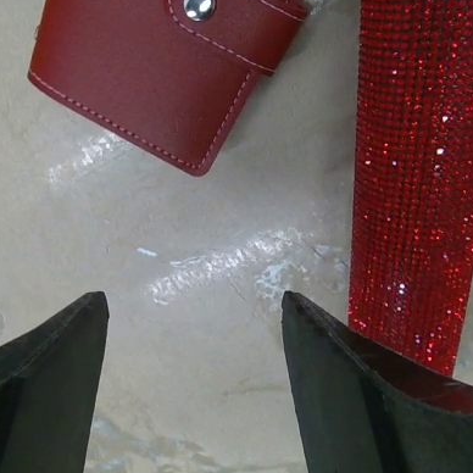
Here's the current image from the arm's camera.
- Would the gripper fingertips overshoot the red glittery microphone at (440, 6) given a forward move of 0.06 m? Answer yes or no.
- yes
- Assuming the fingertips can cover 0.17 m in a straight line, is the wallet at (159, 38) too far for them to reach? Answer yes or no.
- no
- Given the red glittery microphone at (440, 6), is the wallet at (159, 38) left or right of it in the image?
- left
